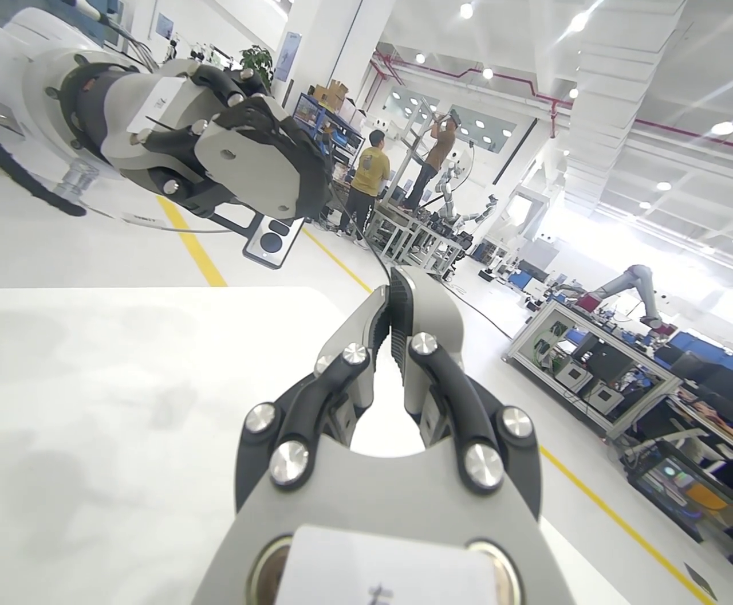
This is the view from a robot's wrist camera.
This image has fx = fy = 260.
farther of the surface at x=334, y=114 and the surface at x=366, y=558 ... surface at x=334, y=114
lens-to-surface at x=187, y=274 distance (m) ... 1.57
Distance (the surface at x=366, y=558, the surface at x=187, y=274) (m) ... 1.96
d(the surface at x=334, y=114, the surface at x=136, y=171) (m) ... 5.18
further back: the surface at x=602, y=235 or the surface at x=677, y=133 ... surface at x=602, y=235
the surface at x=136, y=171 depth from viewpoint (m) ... 0.14
